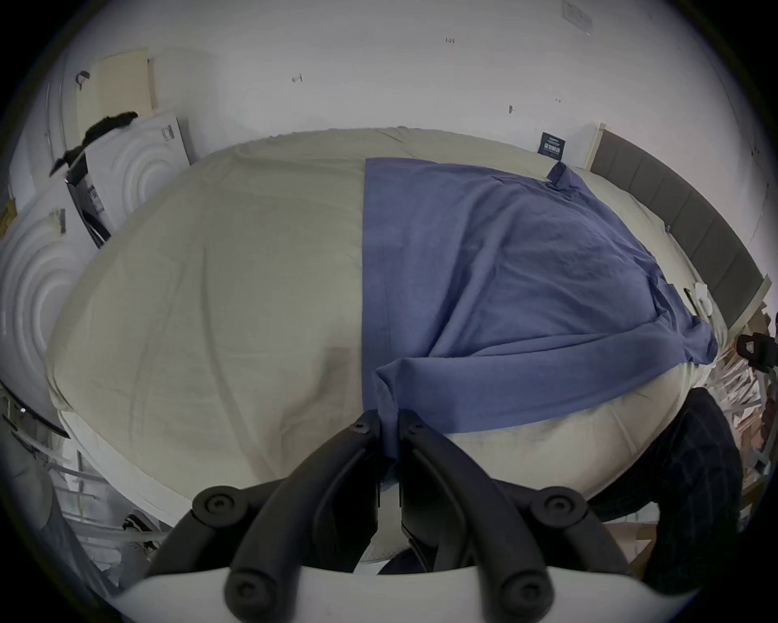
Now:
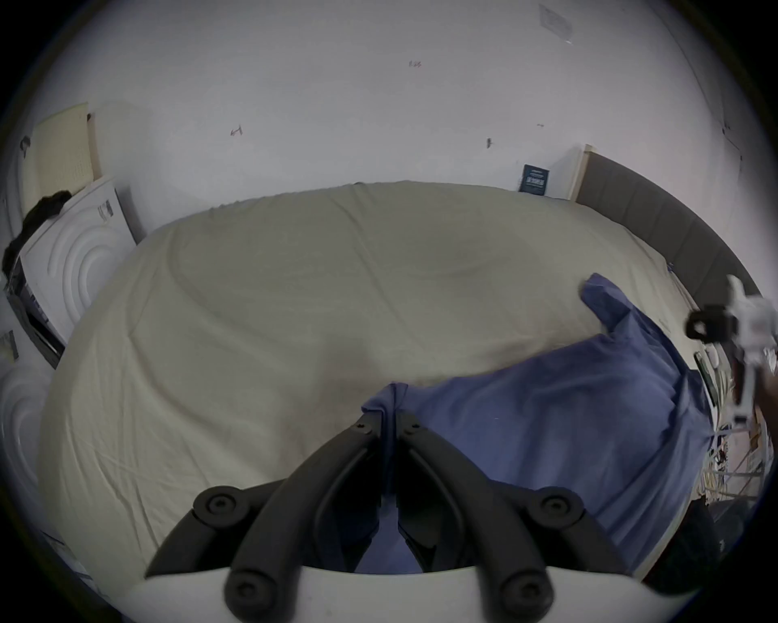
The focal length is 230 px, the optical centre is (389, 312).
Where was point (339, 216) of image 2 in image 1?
[387, 137]
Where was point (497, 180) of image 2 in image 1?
[518, 141]
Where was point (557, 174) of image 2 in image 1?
[573, 145]
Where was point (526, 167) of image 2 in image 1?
[544, 134]
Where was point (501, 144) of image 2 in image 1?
[521, 112]
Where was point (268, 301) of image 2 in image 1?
[342, 159]
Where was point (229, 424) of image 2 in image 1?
[315, 194]
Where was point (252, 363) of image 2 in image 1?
[334, 176]
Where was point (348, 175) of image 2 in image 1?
[390, 120]
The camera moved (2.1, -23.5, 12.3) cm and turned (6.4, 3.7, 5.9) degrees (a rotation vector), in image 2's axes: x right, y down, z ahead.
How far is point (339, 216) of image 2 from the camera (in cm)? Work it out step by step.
Match in image 1: (387, 137)
Lens distortion: too large to triangulate
Estimated depth ≈ 49.4 cm
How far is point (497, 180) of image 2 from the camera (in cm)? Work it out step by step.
Match in image 1: (518, 141)
Lens distortion: too large to triangulate
Estimated depth ≈ 86.0 cm
